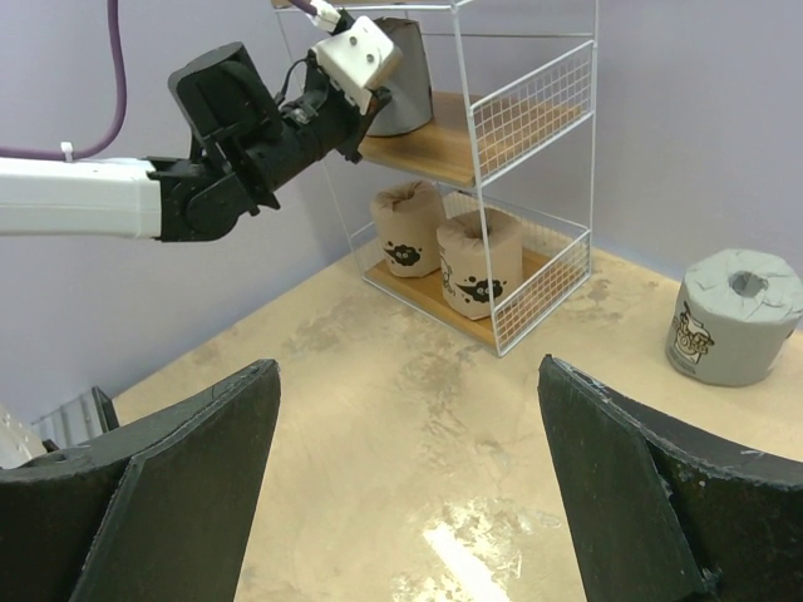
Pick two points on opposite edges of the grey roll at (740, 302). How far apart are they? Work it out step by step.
Actual size ≈ 14.3 cm
Opposite edges: (719, 383), (754, 251)
Size in the image = √((754 − 719)² + (383 − 251)²) = 137 px
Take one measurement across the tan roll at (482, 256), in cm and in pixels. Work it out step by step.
Actual size ≈ 14.2 cm
Opposite edges: (478, 210), (488, 315)
Size in the image = √((488 − 478)² + (315 − 210)²) = 105 px
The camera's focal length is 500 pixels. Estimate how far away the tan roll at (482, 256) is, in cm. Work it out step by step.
Distance = focal length × actual size ÷ size in the image = 500 × 14.2 ÷ 105 = 67.6 cm
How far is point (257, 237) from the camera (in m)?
0.81
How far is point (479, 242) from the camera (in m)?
0.61
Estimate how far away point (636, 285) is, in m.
0.68
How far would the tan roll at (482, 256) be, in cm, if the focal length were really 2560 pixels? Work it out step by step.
Distance = focal length × actual size ÷ size in the image = 2560 × 14.2 ÷ 105 = 346.2 cm
